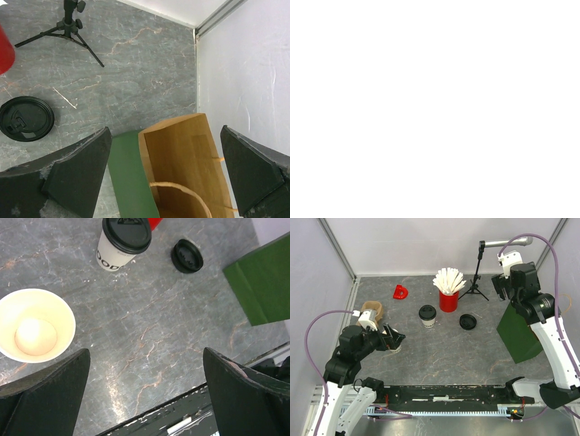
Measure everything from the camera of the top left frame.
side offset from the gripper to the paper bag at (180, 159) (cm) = right: 2.6
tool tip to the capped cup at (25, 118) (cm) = 37.9
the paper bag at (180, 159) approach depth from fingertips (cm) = 8.0
